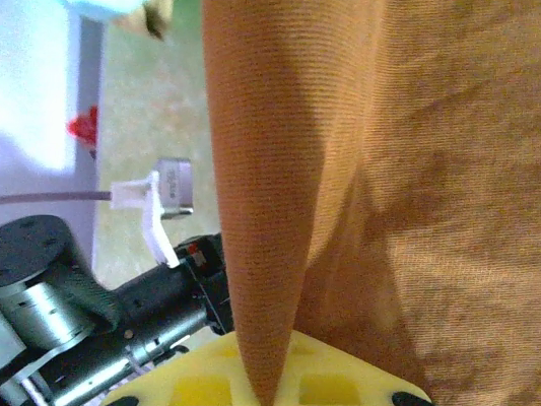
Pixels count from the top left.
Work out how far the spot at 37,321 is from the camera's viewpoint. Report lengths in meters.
That's 0.201 meters.
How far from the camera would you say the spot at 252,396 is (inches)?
Somewhere near 2.5 inches.
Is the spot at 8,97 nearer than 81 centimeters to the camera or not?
Yes.
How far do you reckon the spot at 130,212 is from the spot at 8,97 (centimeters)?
It's about 22.4 centimeters.
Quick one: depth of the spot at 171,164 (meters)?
Looks like 0.287 meters.
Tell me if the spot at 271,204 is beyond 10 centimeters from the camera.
No.
